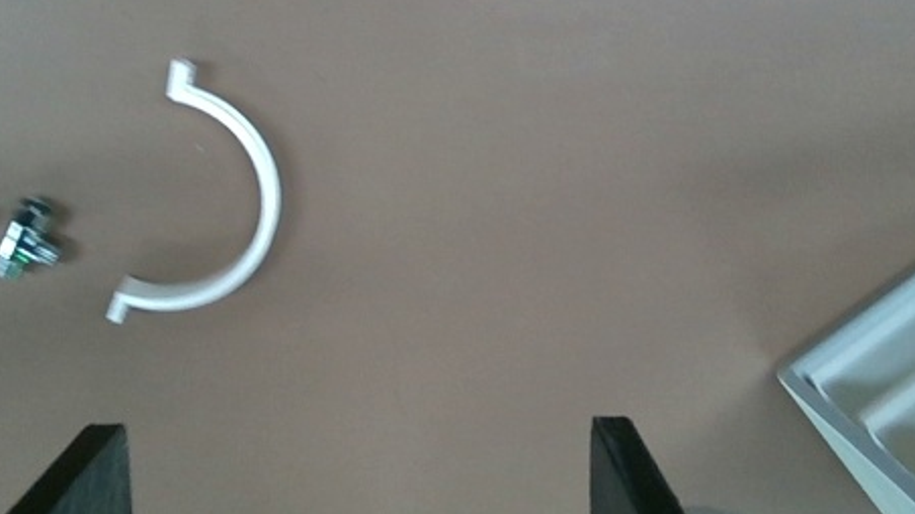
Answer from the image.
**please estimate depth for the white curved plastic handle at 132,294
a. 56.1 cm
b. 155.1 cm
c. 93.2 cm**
a

